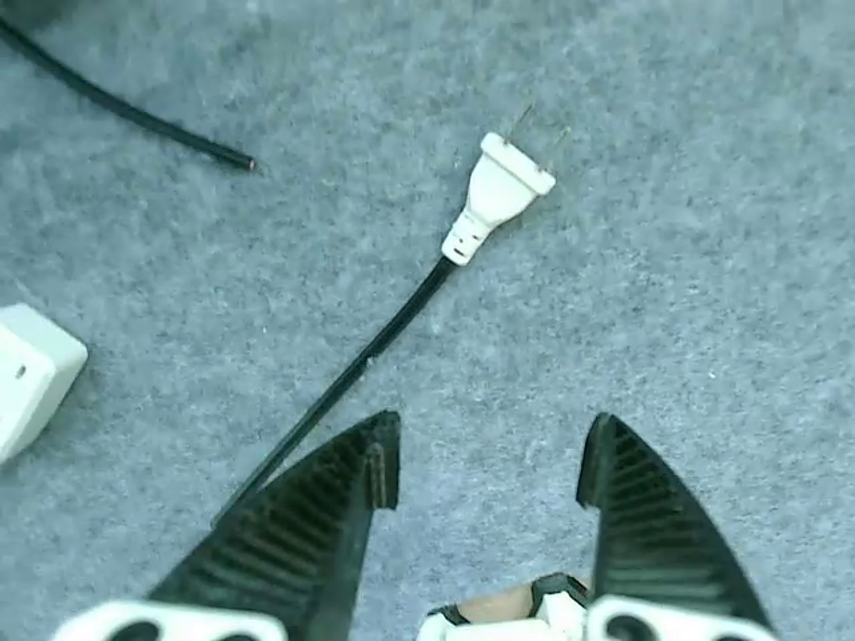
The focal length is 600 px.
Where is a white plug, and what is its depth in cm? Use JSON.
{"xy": [505, 180], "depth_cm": 17.2}
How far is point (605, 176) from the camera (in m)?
0.182
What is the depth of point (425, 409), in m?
0.216
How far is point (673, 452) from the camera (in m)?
0.219
